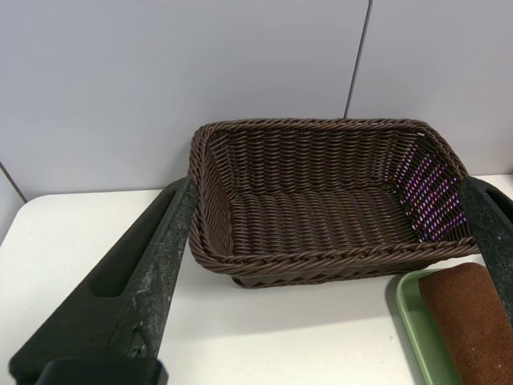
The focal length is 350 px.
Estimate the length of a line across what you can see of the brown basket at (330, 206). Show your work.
Real size ≈ 18.8 cm
Edges: (324, 120), (335, 280)
Size in the image = √((335 − 324)² + (280 − 120)²) = 160 px
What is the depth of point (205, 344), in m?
0.341
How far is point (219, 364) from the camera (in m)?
0.329
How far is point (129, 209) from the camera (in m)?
0.447
